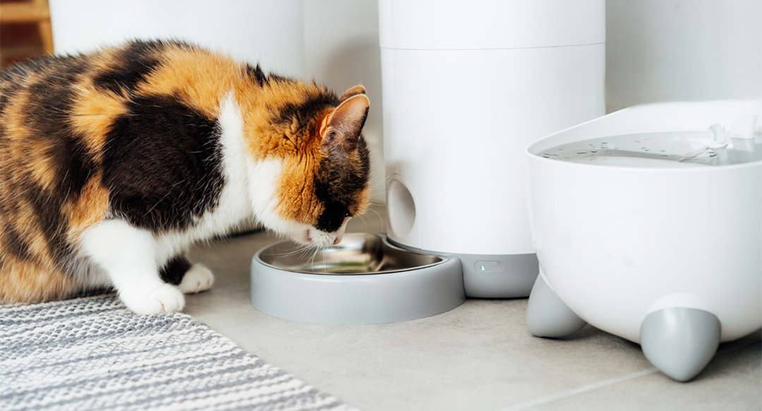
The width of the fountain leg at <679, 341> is 2.0 inches.
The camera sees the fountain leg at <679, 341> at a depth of 27.5 inches.
